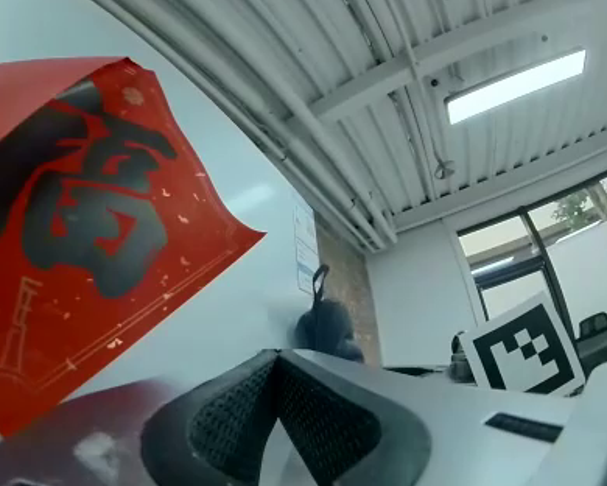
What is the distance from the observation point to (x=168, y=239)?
0.102 m

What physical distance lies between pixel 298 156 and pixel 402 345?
2.214 m

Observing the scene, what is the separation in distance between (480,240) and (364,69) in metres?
2.431

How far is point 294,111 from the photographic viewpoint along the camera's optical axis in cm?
117.8

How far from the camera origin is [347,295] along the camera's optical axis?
2.094 metres

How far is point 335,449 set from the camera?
0.220ft

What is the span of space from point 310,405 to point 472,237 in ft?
10.937

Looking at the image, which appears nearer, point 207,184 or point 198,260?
point 198,260

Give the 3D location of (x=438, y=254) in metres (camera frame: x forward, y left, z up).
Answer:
(2.601, -1.566, -0.140)

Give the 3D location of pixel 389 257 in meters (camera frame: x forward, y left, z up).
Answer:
(2.875, -1.069, -0.184)

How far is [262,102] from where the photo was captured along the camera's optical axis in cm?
111.4

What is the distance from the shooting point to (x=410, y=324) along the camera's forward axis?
245.9cm

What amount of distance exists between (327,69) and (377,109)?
51.4 centimetres

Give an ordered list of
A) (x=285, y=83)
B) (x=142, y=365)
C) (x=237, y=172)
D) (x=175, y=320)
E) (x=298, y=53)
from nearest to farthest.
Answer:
(x=142, y=365)
(x=175, y=320)
(x=237, y=172)
(x=285, y=83)
(x=298, y=53)

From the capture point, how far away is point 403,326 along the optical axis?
2.481 m

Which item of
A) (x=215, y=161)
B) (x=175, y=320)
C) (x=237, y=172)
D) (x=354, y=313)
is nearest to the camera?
(x=175, y=320)

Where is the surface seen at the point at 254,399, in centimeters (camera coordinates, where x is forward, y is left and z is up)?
(8.5, 1.8, -6.4)

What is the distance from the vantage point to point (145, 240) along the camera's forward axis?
92mm

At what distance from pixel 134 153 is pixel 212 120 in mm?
99

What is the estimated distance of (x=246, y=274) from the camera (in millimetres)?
165

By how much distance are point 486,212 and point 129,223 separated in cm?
332.9

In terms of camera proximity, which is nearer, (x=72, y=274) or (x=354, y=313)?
(x=72, y=274)
